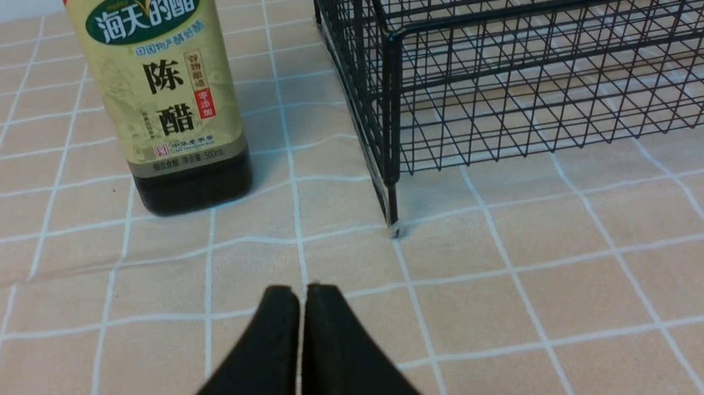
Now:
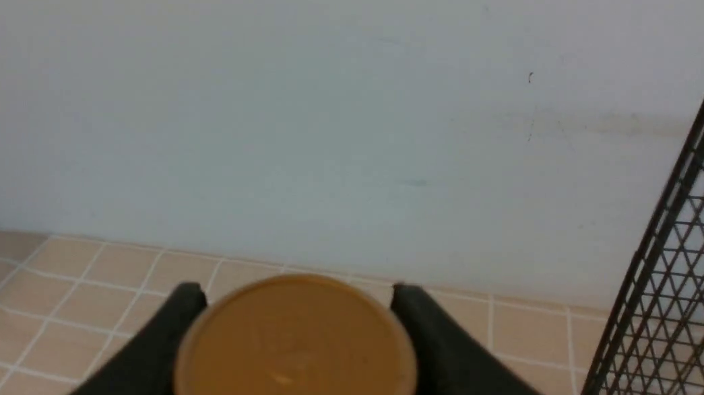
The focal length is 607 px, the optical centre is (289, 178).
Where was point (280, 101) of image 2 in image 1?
out of view
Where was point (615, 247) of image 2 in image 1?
out of view
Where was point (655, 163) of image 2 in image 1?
out of view
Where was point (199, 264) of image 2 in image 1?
[26, 23]
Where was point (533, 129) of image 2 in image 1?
out of view
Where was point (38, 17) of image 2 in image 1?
out of view
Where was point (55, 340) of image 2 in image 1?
out of view
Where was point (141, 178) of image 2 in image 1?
out of view
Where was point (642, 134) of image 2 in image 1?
out of view
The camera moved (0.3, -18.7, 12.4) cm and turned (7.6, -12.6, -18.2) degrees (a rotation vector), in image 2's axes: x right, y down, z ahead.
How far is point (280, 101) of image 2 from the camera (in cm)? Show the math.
In image 1: out of view, so can't triangulate
Depth by eye ≈ 39.5 cm
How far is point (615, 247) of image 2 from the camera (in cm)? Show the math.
In image 1: out of view, so can't triangulate
Depth by eye ≈ 40.9 cm
